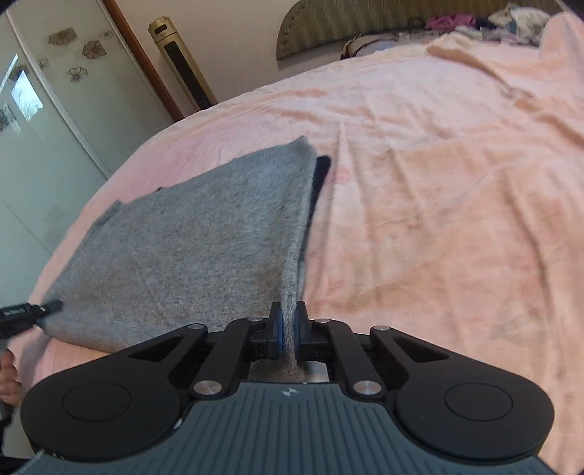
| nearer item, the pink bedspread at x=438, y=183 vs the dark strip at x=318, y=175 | the pink bedspread |
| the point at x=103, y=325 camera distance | 20.0 cm |
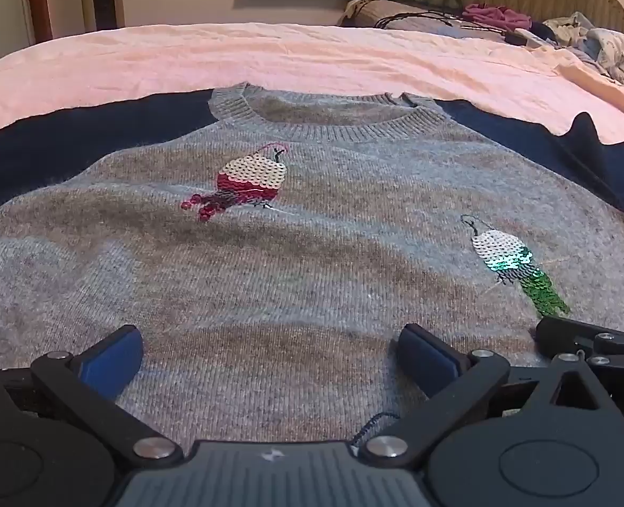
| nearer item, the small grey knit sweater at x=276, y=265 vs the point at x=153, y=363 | the point at x=153, y=363 |
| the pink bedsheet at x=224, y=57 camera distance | 42.6 cm |
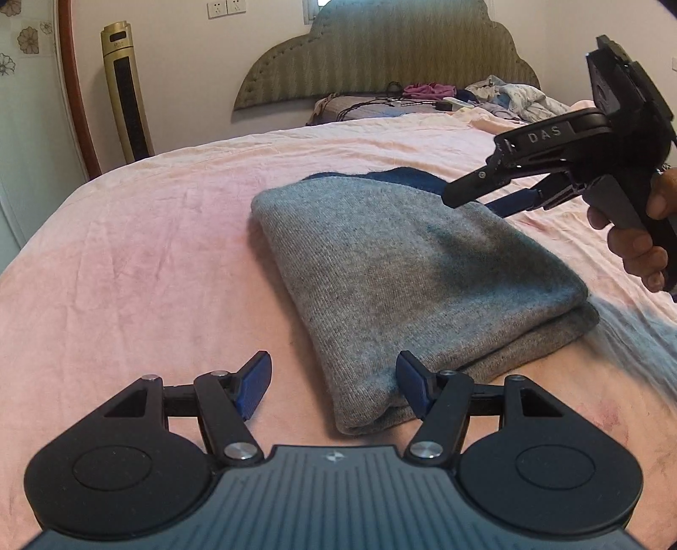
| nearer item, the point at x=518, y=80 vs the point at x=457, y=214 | the point at x=457, y=214 |
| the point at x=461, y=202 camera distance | 18.3 cm |
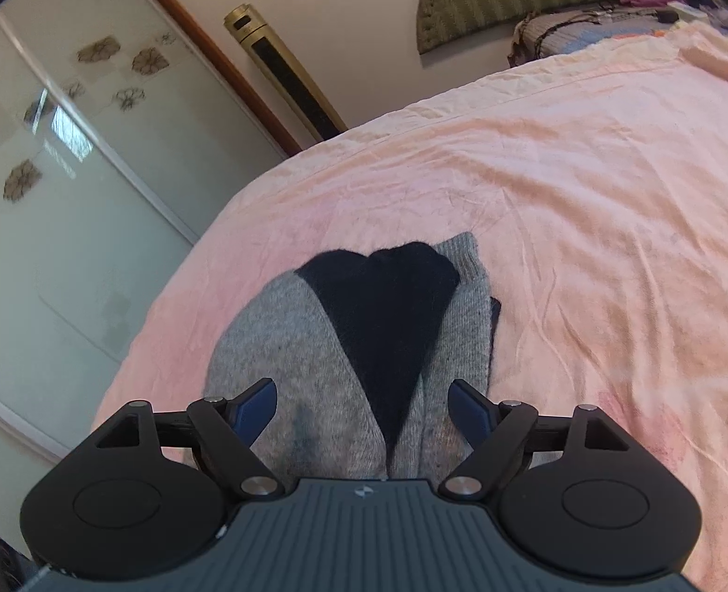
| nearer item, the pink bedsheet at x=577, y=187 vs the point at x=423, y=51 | the pink bedsheet at x=577, y=187 |
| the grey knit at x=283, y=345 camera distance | 22.0 cm |
